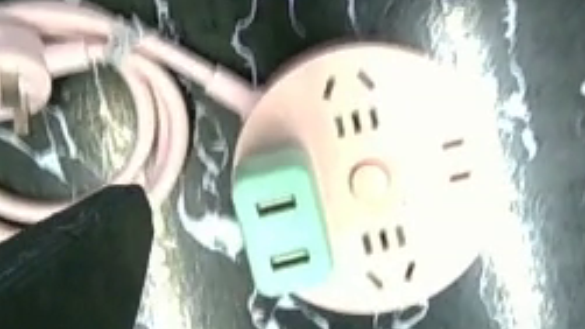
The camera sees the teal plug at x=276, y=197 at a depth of 29 cm.
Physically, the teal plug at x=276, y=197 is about 4 cm in length.
